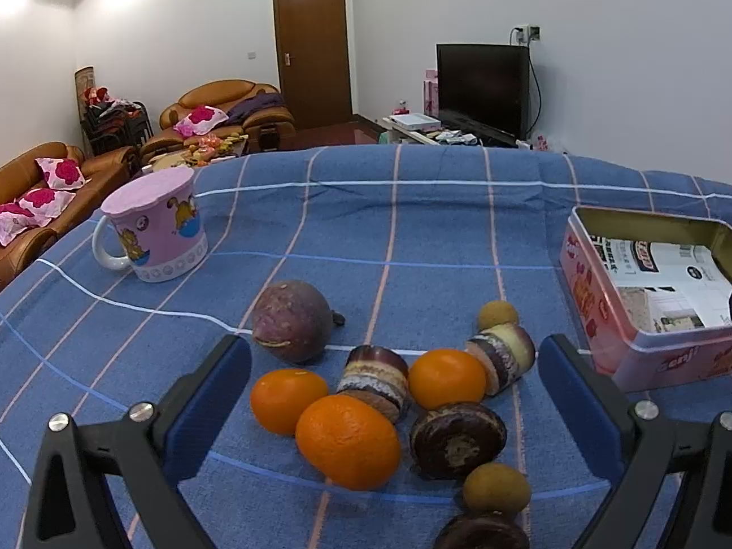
Input: To bring the pink mug horizontally closer to the purple passion fruit near (293, 330), is moving it leftward in the image the wrong way?
[a] no
[b] yes
Output: b
Input: Where, right or left, would the pink mug be in a top-bottom flipped copy of the picture?
[a] right
[b] left
Output: b
Input: Scanning sideways across the image, starting from which edge, right or left, would the open pink tin near (590, 305) turn up later?
[a] right
[b] left
Output: b
Input: Rotating the picture 90 degrees counterclockwise, which would sit farther right, the pink mug or the purple passion fruit near (293, 330)?
[a] the pink mug
[b] the purple passion fruit
Output: b
